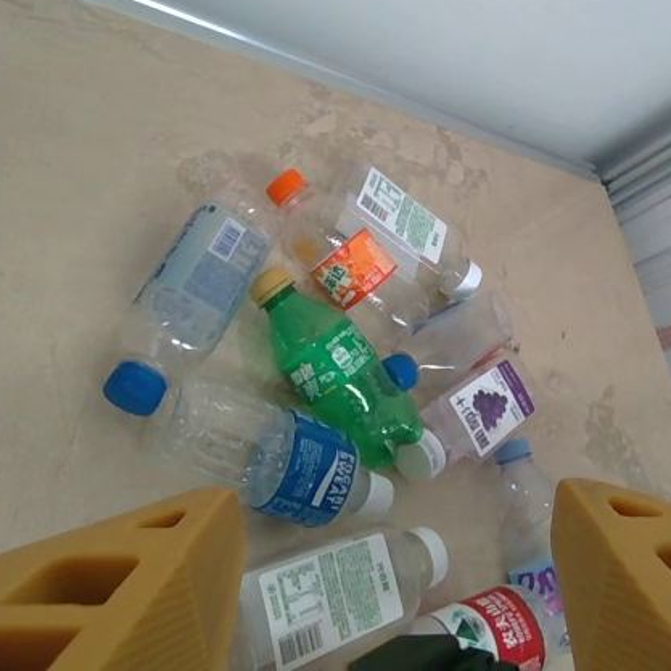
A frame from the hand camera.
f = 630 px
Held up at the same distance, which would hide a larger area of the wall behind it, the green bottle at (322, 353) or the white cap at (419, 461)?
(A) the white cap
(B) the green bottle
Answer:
B
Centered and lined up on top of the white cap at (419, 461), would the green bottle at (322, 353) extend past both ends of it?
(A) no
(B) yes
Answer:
B
